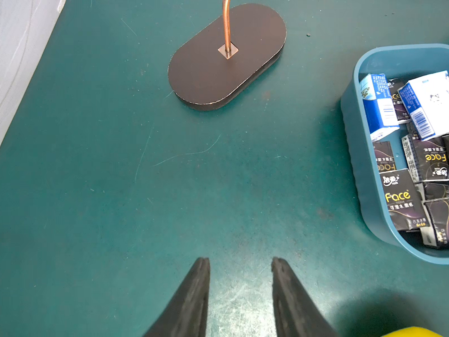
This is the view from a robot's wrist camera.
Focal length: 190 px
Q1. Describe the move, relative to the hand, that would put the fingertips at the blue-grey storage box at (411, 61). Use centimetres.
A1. right by 23.0, then up by 8.9, then forward by 22.2

